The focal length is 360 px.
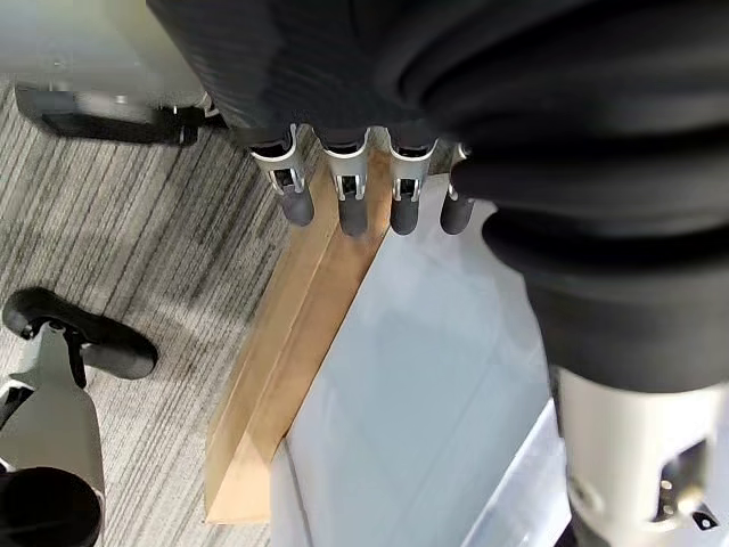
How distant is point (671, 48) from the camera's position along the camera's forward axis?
0.126 feet

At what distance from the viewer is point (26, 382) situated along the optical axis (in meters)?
0.35

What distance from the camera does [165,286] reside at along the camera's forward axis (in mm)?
535

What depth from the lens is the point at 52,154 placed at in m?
0.45

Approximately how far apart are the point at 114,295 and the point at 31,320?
96 millimetres

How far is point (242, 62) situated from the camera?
6.4 cm

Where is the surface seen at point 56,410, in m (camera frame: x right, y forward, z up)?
(-0.280, 0.316, -0.104)

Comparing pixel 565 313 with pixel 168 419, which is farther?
pixel 168 419

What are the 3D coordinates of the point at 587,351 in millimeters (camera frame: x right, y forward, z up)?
(38, 63, -10)

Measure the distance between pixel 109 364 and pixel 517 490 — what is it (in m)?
0.57

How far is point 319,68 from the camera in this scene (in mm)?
65

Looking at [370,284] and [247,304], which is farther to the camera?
[247,304]

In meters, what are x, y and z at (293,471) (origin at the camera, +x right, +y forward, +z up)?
(-0.080, 0.364, -0.180)

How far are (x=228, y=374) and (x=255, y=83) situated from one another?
1.987ft

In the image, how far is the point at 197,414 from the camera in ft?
2.02

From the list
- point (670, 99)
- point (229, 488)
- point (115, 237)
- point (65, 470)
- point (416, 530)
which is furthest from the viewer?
point (115, 237)

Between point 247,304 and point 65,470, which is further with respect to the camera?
point 247,304

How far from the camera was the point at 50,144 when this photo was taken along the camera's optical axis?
0.45 meters

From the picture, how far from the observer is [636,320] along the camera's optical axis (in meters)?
0.05

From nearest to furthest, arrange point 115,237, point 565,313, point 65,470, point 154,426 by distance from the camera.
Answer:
point 565,313 → point 65,470 → point 115,237 → point 154,426

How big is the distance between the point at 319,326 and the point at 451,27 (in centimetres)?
35.2

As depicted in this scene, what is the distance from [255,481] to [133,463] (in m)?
0.33

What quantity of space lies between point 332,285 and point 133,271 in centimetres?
33.6
